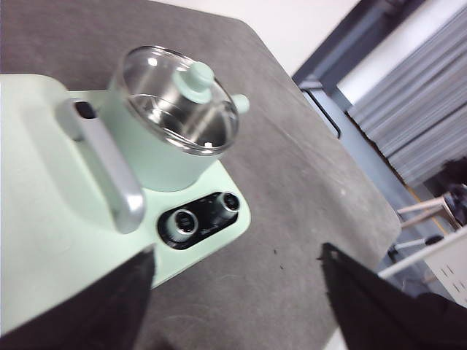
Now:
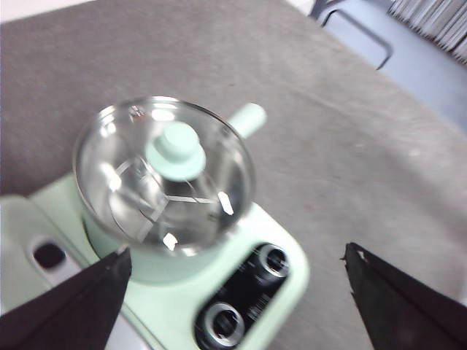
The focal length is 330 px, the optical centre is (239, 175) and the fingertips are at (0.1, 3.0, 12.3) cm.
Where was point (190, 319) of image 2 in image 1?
[157, 216]
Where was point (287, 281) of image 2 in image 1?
[233, 222]
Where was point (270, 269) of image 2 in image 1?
[226, 206]
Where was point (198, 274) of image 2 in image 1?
[171, 190]
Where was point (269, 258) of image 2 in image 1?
[226, 199]
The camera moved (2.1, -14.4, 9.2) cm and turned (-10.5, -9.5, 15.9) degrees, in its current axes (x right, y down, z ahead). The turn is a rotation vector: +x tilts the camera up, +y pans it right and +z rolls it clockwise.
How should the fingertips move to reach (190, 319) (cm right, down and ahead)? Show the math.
In image 1: (157, 216)
Lens distortion: small
Corrected for the turn = (157, 216) rotated by (10.5, 9.5, -15.9) degrees = (219, 168)
Parallax in y = 168 - 319 = -151 px
Pixels from centre = 168 - 175 = -7 px
Depth = (focal length · move down - pixels from centre · move ahead) / parallax = (330 · (-14.4) - (-7) · 9.2) / (-151) = (-4752 - (-64.4)) / (-151) = -4687.6 / (-151) = 31.0 cm
Right of the camera = (x - centre x) · depth / focal length = (190 - 239) · 31.0 / 330 = -4.6 cm
Down from the camera = (y - centre y) · depth / focal length = (319 - 175) · 31.0 / 330 = 13.5 cm
Offset = (right, down, depth) - fingertips = (-4.6, 13.5, 31.0) - (0.1, 3.0, 12.3) = (-4.7, 10.5, 18.7) cm
Is that point where the fingertips would close? no
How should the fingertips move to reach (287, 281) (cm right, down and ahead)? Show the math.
In image 1: (233, 222)
Lens distortion: small
Corrected for the turn = (233, 222) rotated by (10.5, 9.5, -15.9) degrees = (292, 154)
Parallax in y = 154 - 281 = -127 px
Pixels from centre = 154 - 175 = -21 px
Depth = (focal length · move down - pixels from centre · move ahead) / parallax = (330 · (-14.4) - (-21) · 9.2) / (-127) = (-4752 - (-193.2)) / (-127) = -4558.8 / (-127) = 35.9 cm
Right of the camera = (x - centre x) · depth / focal length = (287 - 239) · 35.9 / 330 = 5.2 cm
Down from the camera = (y - centre y) · depth / focal length = (281 - 175) · 35.9 / 330 = 11.5 cm
Offset = (right, down, depth) - fingertips = (5.2, 11.5, 35.9) - (0.1, 3.0, 12.3) = (5.1, 8.5, 23.6) cm
Is that point where the fingertips would close? no
